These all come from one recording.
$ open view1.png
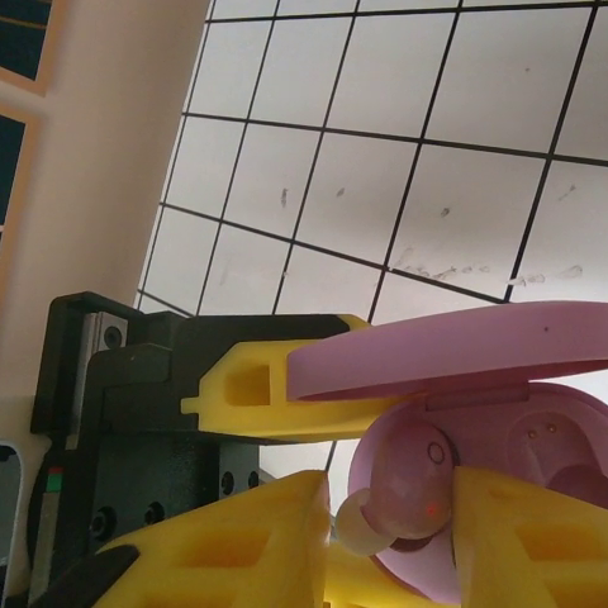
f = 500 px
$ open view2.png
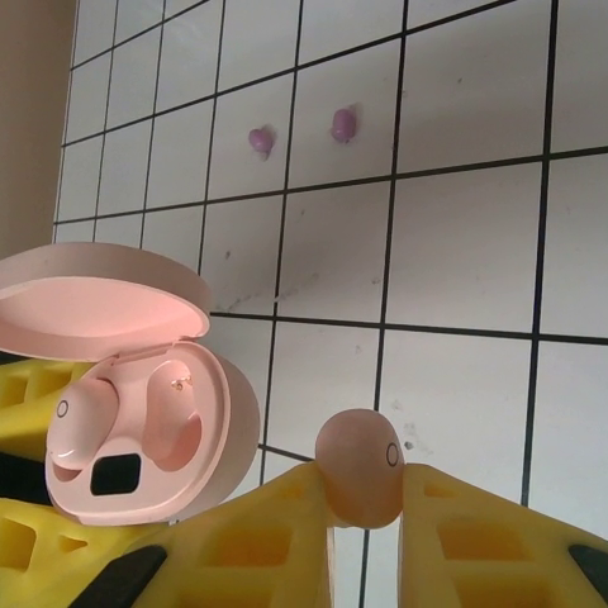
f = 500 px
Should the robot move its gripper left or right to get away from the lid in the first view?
left
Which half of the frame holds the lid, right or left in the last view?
left
